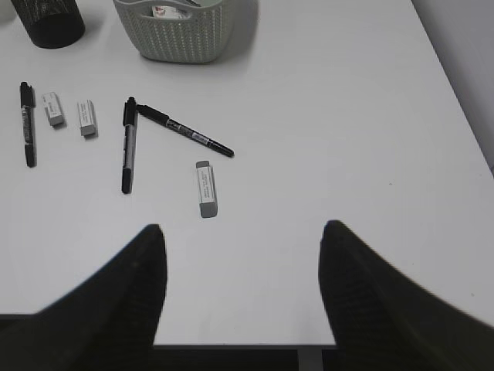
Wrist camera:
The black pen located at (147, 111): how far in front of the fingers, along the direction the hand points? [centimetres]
35.5 cm.
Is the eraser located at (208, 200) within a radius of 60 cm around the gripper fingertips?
Yep.
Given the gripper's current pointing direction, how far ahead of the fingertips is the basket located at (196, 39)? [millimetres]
409 mm.
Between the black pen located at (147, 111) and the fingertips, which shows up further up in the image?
The black pen located at (147, 111).
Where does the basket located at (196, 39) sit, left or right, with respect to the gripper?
Left.
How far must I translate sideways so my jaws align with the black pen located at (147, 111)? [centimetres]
Left: 11.3 cm.
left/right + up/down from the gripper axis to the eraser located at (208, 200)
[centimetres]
Left: 3.2 cm; down: 11.2 cm.
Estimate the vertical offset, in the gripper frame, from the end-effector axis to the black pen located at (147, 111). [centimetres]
Down: 5.2 cm.
